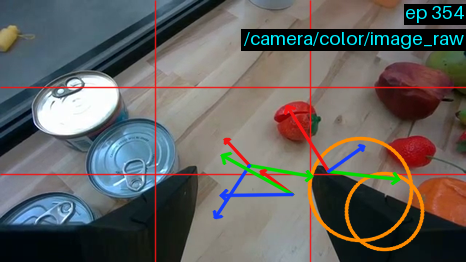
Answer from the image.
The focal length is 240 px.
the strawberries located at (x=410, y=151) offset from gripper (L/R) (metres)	0.18 right
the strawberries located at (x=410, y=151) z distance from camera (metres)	0.26
